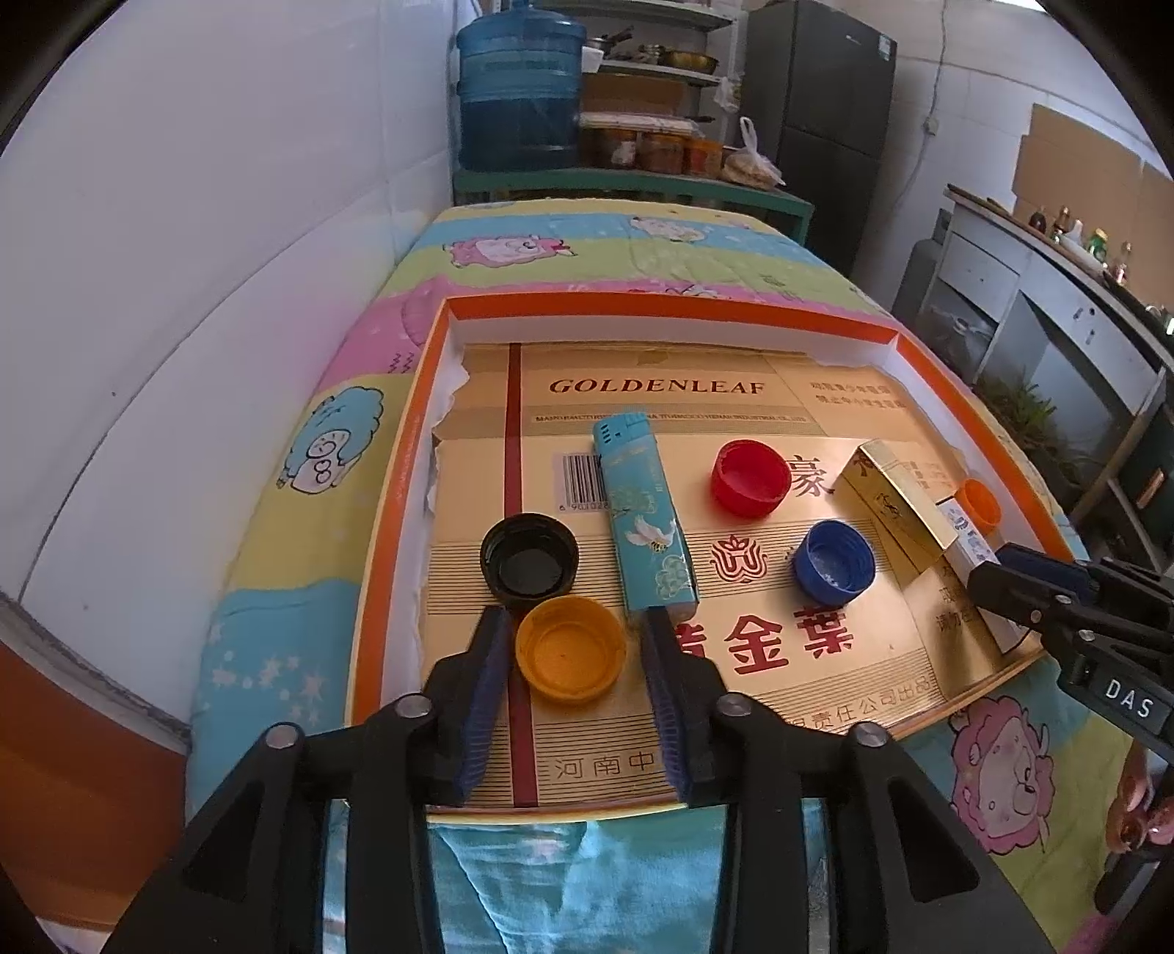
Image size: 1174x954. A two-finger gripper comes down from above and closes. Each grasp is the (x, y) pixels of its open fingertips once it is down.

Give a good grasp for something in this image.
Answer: [[836, 445], [959, 575]]

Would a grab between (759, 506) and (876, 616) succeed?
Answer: No

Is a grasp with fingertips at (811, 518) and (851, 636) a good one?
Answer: Yes

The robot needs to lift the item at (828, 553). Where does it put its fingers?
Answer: [[801, 528], [858, 620]]

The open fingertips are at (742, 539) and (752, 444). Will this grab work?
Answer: Yes

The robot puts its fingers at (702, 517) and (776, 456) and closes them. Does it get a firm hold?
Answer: Yes

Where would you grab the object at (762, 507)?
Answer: [[732, 550], [764, 440]]

